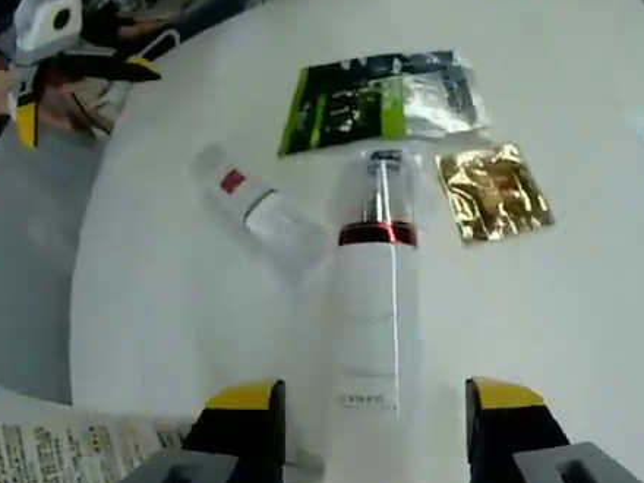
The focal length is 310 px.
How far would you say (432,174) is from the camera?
184mm

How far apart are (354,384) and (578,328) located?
0.125 meters

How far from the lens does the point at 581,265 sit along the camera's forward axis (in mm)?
132

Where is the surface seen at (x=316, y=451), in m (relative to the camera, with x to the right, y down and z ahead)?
(-0.007, 0.110, 0.137)

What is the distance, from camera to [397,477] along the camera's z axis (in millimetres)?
94

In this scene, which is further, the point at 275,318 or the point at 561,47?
the point at 561,47

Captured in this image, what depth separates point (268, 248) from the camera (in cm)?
19.7

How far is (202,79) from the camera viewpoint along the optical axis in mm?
337

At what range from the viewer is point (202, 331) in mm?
186

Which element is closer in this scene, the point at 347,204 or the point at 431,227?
the point at 431,227

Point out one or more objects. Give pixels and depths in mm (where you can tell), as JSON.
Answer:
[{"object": "long frosted bottle", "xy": [368, 334], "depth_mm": 119}, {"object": "printed leaflet", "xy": [28, 458]}, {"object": "green sachet", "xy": [379, 103], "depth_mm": 221}, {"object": "white table", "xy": [613, 319], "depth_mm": 113}, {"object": "small tube", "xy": [255, 199], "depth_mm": 178}, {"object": "gold sachet", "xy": [496, 192], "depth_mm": 166}]

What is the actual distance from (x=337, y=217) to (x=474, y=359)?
0.115 m

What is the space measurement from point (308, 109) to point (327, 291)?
6.15 inches

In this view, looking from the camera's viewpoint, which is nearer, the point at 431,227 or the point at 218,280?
the point at 431,227

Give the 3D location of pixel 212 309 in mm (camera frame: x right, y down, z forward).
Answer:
(-72, 43, 190)

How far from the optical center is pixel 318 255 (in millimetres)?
184

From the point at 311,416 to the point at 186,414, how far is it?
87mm

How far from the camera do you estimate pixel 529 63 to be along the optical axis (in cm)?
21.0
